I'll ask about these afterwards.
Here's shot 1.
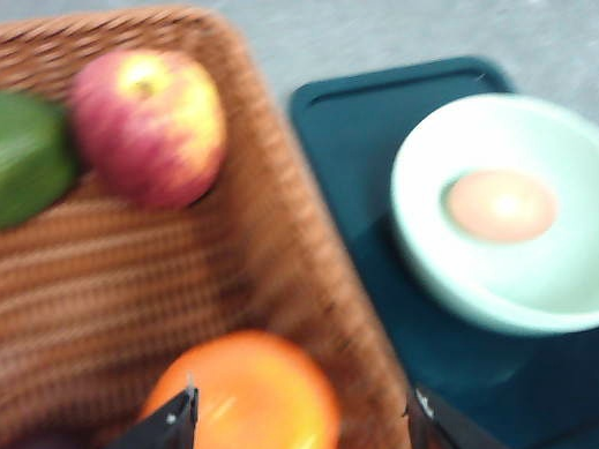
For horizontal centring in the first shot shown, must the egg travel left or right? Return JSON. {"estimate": "left"}
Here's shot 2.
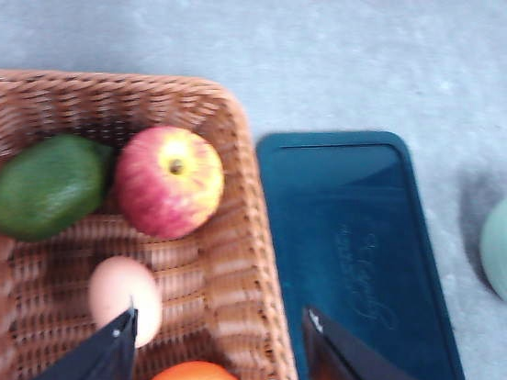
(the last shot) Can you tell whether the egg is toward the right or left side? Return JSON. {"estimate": "left"}
